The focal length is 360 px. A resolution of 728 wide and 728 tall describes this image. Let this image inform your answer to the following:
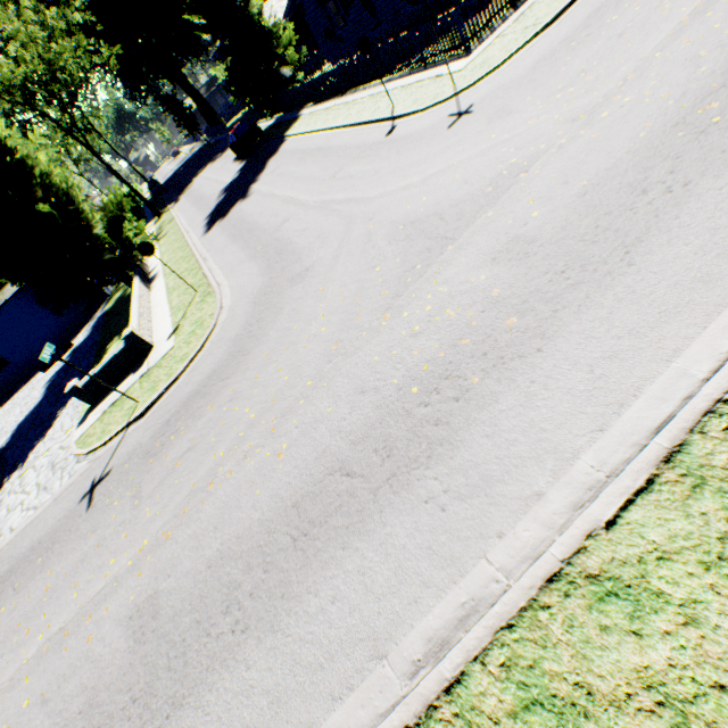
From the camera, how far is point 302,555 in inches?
182

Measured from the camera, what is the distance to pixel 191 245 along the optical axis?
18984 millimetres

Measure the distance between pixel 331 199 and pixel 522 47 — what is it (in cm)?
691

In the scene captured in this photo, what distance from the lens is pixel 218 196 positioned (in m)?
24.0

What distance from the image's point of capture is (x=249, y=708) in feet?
12.7

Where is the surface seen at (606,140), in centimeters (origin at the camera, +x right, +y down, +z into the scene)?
(410, -377, 614)

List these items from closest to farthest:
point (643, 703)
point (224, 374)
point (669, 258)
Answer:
point (643, 703) → point (669, 258) → point (224, 374)

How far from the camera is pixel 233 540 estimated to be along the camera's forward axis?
5.39 metres

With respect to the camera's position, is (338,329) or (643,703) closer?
(643,703)

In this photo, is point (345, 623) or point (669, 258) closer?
point (345, 623)

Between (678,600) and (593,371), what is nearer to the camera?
(678,600)

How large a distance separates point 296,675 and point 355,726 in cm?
82

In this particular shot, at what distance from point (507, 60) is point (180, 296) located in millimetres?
13539

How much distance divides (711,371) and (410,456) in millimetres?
3140

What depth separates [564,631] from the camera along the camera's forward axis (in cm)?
283

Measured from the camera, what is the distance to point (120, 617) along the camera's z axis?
18.9ft

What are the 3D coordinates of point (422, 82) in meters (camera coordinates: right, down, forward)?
(2.20, -10.57, 13.66)

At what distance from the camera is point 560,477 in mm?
3584

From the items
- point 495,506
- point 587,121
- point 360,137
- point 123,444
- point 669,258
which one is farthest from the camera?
point 360,137

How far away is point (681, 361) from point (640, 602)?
2.29m

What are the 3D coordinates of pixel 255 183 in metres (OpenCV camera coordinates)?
(-5.95, -9.87, 19.92)

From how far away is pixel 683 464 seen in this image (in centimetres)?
304

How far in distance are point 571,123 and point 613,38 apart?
3.16 meters
